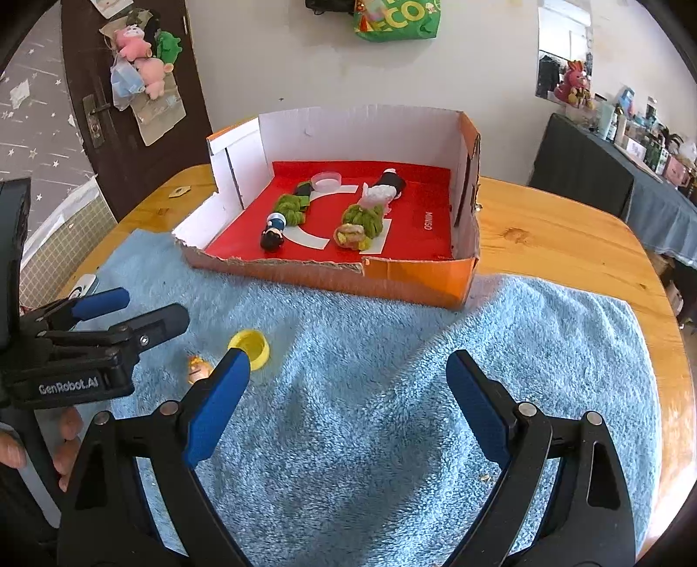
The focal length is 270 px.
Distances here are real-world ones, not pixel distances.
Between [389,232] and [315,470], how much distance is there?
201 millimetres

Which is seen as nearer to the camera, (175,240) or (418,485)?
(418,485)

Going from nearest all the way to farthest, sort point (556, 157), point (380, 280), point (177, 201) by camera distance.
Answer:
point (380, 280) → point (177, 201) → point (556, 157)

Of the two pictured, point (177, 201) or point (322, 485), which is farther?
point (177, 201)

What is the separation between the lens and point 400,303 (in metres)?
0.19

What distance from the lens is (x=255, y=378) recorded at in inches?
6.34

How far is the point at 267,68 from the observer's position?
909 millimetres

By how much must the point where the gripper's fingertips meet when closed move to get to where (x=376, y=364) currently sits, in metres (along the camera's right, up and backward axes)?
(0.017, -0.015, -0.032)

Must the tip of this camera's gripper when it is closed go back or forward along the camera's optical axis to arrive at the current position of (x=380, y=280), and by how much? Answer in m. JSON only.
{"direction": "forward", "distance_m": 0.040}

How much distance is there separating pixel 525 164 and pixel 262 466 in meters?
1.35

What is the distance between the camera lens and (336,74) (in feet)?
2.94

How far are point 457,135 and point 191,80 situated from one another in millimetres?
1437

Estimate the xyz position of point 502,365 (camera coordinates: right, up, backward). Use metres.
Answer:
(0.101, -0.055, -0.149)

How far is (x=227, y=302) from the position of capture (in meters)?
0.21

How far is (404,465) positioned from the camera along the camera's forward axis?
115mm

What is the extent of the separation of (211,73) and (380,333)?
151.8cm

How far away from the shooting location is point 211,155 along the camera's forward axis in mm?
237

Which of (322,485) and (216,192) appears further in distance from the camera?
(216,192)

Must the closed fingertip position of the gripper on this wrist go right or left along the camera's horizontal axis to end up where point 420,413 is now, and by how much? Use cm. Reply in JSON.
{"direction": "right", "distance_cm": 4.0}

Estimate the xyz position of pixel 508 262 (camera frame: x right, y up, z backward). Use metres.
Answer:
(0.150, 0.017, -0.218)

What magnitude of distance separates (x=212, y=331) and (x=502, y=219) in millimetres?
310

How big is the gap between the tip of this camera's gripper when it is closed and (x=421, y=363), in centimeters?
4.8

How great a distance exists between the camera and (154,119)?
81.8 cm

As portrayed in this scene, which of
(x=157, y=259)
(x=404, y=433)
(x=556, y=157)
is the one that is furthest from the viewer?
(x=556, y=157)

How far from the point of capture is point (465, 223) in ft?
0.68

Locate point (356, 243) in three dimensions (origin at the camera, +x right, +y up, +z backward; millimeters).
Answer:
(8, 31, -225)

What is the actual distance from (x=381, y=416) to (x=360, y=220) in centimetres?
15.7
